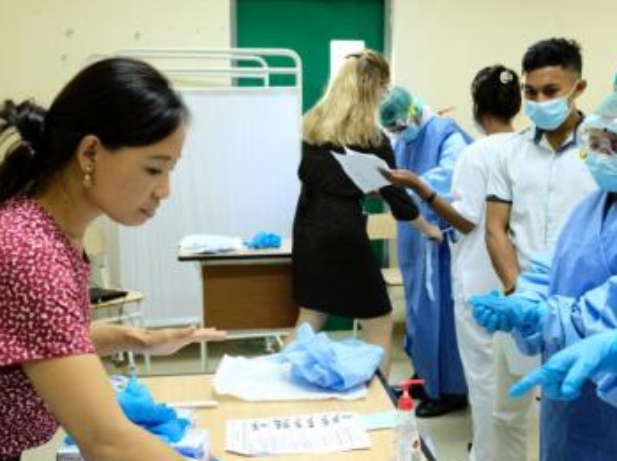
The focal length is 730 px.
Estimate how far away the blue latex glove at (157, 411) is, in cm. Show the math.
Edge pixels: (115, 380), (186, 434)
Physical size ≈ 17.6 cm
Size in the image = sqrt((186 - 115)^2 + (434 - 380)^2) = 89 px
Distance from the camera = focal length * physical size / size in the image = 730 * 17.6 / 89 = 144.4 cm
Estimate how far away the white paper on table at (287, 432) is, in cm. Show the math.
Edge pixels: (224, 439), (367, 430)
Physical size ≈ 31.1 cm
Size in the image = sqrt((367 - 224)^2 + (439 - 430)^2) = 143 px
Distance from the camera = focal length * physical size / size in the image = 730 * 31.1 / 143 = 158.8 cm
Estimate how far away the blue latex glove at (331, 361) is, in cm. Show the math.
Edge pixels: (283, 348), (373, 376)
Physical size ≈ 23.8 cm
Size in the image = sqrt((373 - 283)^2 + (376 - 348)^2) = 94 px
Distance from the camera = focal length * physical size / size in the image = 730 * 23.8 / 94 = 184.8 cm
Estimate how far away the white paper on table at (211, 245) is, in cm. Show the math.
Edge pixels: (179, 244), (243, 242)
Physical size ≈ 31.1 cm
Size in the image = sqrt((243 - 179)^2 + (244 - 242)^2) = 64 px
Distance from the camera = focal length * physical size / size in the image = 730 * 31.1 / 64 = 354.7 cm
